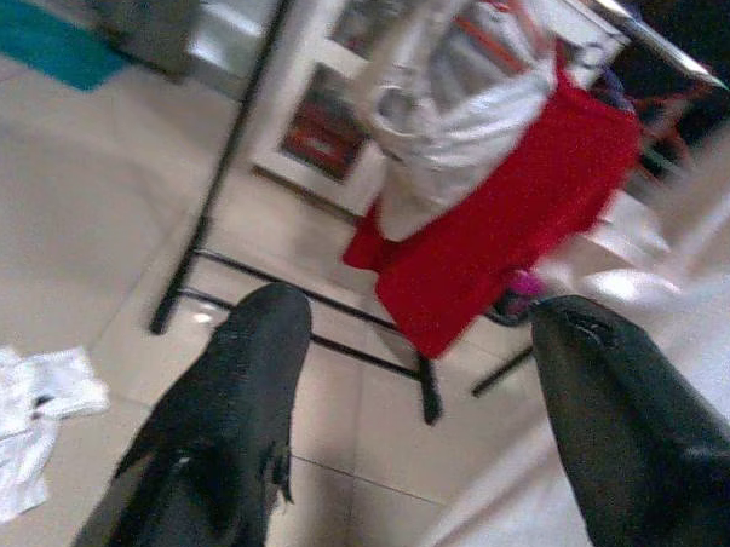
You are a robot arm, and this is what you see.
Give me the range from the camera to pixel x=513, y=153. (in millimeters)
It's 872 millimeters away.
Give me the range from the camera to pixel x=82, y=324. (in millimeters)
It's 878 millimeters away.
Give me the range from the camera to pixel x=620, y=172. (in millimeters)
It's 797 millimeters away.
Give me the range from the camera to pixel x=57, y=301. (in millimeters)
It's 880 millimeters away.
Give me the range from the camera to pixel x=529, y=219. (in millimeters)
It's 858 millimeters away.
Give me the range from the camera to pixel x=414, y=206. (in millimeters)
It's 910 millimeters away.
